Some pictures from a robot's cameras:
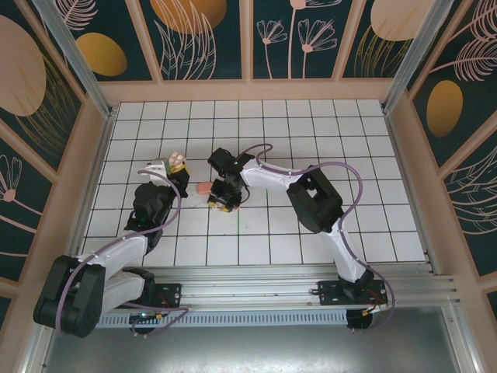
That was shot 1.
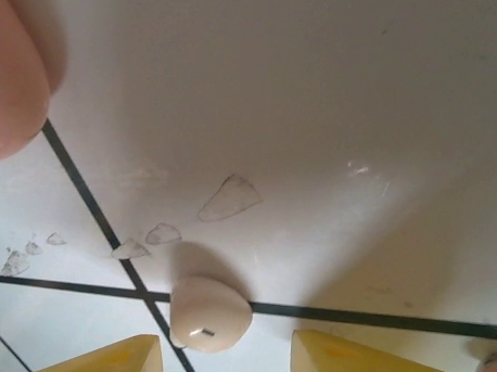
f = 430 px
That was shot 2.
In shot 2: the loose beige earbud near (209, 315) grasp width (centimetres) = 2
